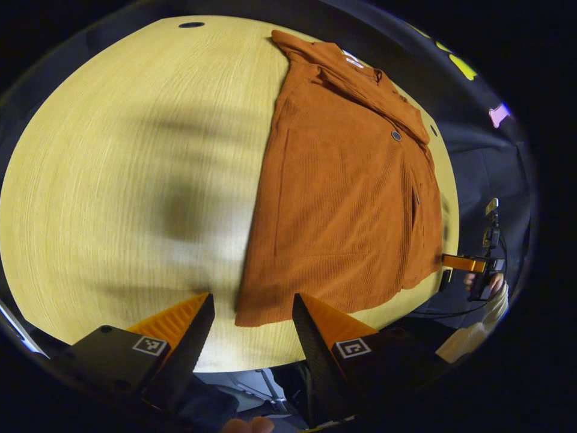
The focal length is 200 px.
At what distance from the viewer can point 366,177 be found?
0.679 feet

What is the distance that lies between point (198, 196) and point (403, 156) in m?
0.281

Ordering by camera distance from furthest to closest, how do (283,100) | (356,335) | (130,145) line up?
1. (283,100)
2. (130,145)
3. (356,335)

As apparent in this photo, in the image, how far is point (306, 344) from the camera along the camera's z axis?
9.5cm

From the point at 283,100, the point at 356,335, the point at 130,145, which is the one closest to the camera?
the point at 356,335

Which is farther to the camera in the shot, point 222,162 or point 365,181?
point 365,181

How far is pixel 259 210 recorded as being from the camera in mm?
159

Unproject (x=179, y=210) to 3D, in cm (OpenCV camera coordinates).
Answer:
(-8.6, -0.6, 13.4)

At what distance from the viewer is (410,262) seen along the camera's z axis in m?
0.252

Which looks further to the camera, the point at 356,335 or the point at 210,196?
the point at 210,196

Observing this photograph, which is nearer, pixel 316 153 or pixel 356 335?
pixel 356 335

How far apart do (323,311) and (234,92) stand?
8.95 inches

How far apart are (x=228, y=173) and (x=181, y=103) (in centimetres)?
9.4

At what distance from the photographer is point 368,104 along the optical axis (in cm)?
21.4

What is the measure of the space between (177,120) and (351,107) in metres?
0.205

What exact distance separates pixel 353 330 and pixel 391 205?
0.631ft

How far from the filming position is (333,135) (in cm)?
19.3

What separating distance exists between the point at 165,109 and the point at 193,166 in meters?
0.074

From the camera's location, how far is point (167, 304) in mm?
129

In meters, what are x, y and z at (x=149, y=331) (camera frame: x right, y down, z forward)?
(-0.071, 0.070, 0.064)

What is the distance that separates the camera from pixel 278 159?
0.541ft

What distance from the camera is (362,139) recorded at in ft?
0.686

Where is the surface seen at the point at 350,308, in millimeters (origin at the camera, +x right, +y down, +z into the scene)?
(82, 129, 208)
